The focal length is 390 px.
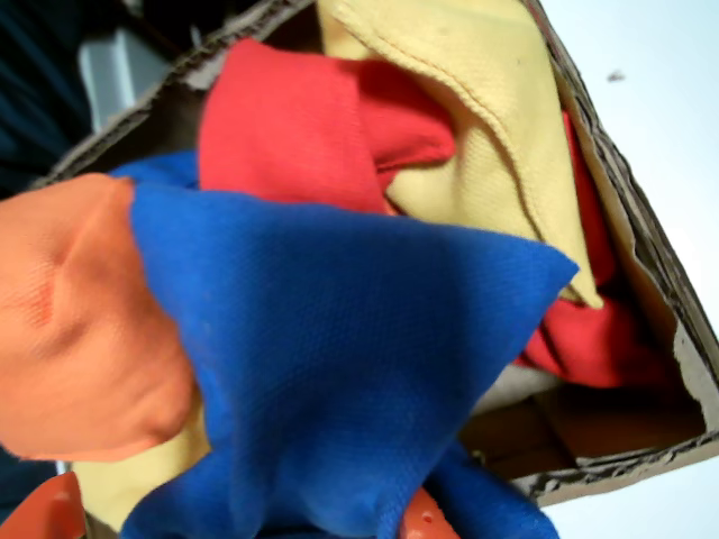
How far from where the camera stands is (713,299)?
0.550 feet

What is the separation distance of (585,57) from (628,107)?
3.0 cm

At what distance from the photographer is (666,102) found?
0.170 meters

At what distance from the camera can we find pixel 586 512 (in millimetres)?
182

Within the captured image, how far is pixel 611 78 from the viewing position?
0.577 feet

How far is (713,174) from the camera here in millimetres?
166

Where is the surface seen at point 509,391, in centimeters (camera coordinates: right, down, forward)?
(7.2, 5.5, 18.5)

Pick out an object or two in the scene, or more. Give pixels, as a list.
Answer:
- box wall [634,241]
- bag [337,371]

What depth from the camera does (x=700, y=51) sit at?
0.166 metres

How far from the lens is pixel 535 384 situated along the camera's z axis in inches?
7.16

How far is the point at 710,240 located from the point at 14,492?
47.3cm

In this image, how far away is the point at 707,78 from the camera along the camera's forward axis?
6.51 inches

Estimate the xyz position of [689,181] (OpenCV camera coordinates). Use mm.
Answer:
(145, -41, 169)
